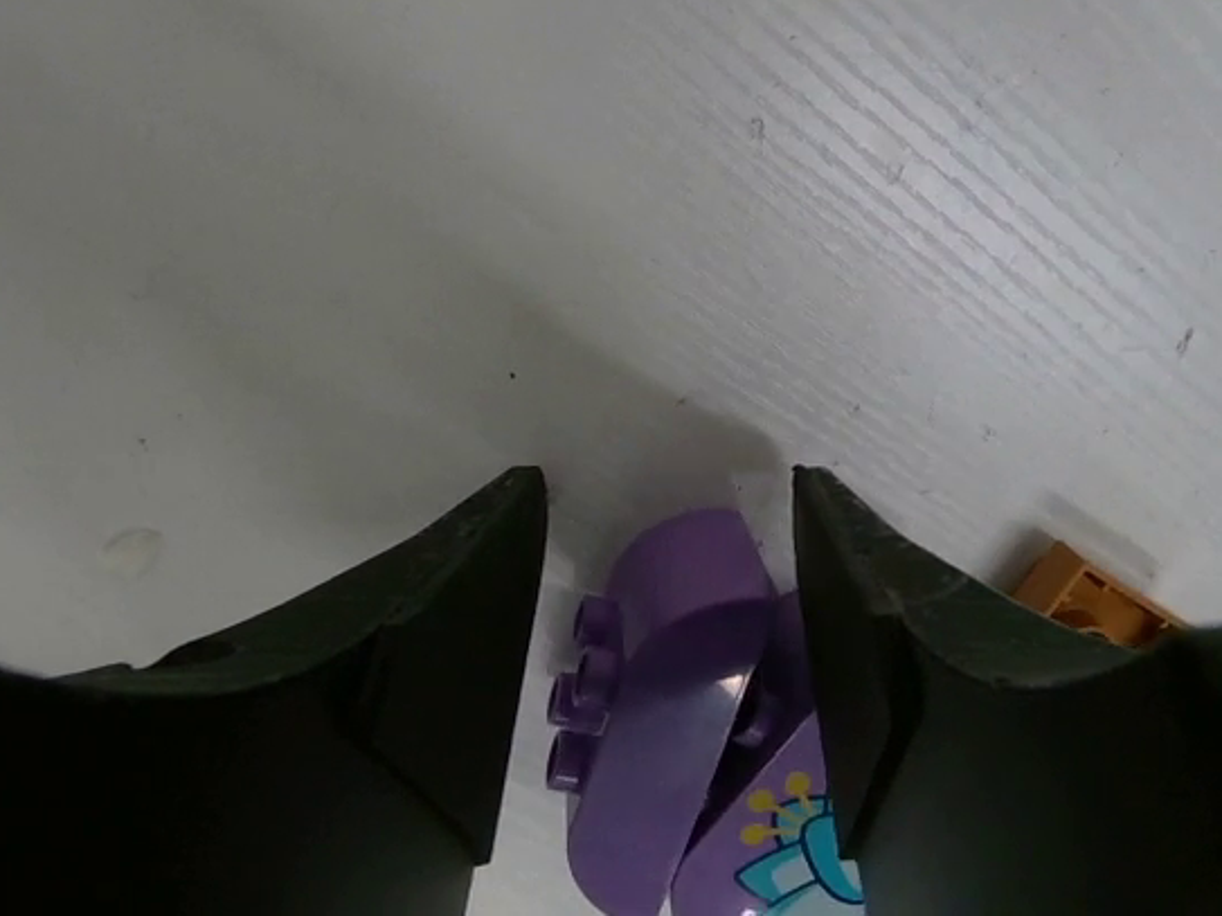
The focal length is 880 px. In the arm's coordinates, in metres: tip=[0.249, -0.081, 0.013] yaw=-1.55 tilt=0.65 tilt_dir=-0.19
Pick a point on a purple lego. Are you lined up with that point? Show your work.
Purple lego: pixel (674, 640)
Going straight down, the gripper lands at: (660, 477)
Gap right in the image ≈ -0.002 m
Gap up in the image ≈ -0.016 m
Image right, in the arm's axes = (cos(yaw), sin(yaw)) = (cos(-1.55), sin(-1.55)) = (0.021, -1.000)
Image up, in the arm's axes = (-sin(yaw), cos(yaw)) = (1.000, 0.021)
Move = gap right × image right + gap up × image up = -0.002 × (0.021, -1.000) + (-0.016) × (1.000, 0.021) = (-0.016, 0.002) m
New position = tip + move = (0.249, -0.081) + (-0.016, 0.002) = (0.233, -0.079) m
Distance to move = √((-0.016)² + 0.002²) = 0.016 m
Lined up (within 0.02 m)? 0.016 < 0.02, so yes
